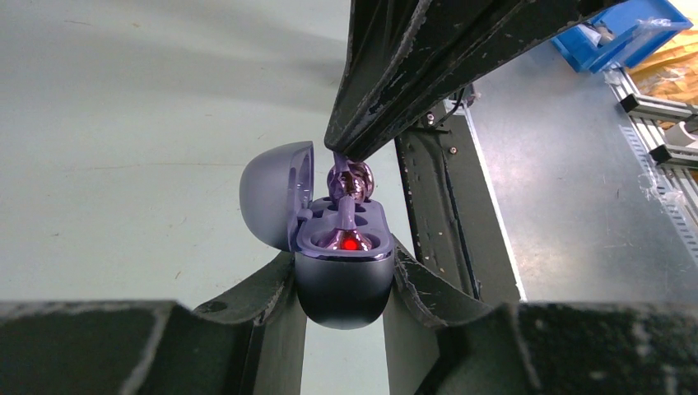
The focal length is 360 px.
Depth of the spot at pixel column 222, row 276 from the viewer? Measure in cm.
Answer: It's roughly 33.0 centimeters from the lens.
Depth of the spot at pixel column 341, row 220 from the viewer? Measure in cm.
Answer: It's roughly 9.5 centimeters from the lens.
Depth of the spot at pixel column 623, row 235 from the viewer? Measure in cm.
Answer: It's roughly 50.9 centimeters from the lens.
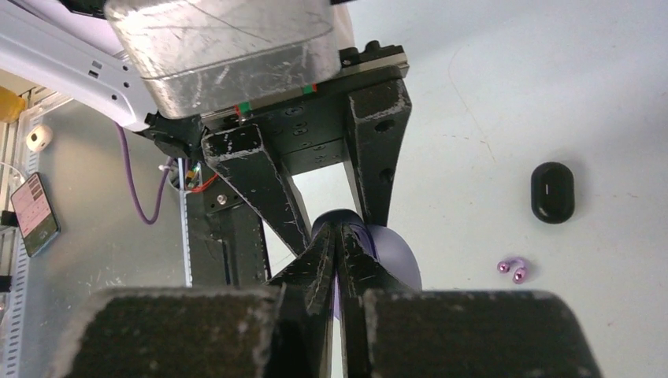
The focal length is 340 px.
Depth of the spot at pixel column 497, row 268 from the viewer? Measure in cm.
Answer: It's roughly 36.3 centimeters from the lens.
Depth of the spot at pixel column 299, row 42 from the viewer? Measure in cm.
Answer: It's roughly 6.9 centimeters from the lens.
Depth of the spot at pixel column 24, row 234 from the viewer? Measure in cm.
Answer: It's roughly 61.1 centimeters from the lens.
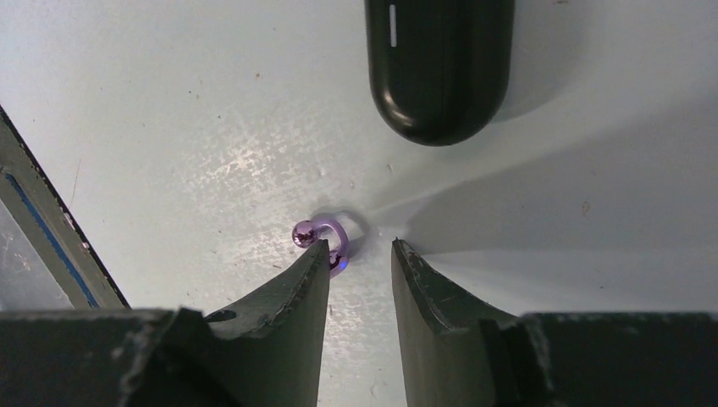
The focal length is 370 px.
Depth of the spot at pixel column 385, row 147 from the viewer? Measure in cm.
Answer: It's roughly 13.5 centimeters from the lens.
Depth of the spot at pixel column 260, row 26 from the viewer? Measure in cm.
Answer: It's roughly 14.0 centimeters from the lens.
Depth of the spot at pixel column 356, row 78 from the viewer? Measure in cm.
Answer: It's roughly 12.9 centimeters from the lens.
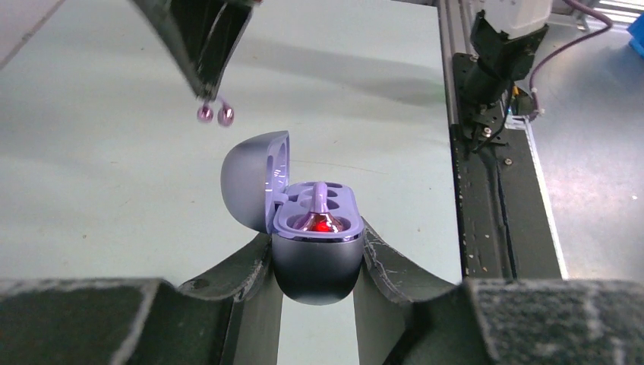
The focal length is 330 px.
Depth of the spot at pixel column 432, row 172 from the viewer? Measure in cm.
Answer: It's roughly 46.6 centimeters from the lens.
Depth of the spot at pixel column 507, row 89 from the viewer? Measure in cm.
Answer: It's roughly 49.5 centimeters from the lens.
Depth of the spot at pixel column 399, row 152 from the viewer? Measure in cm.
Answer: It's roughly 47.9 centimeters from the lens.
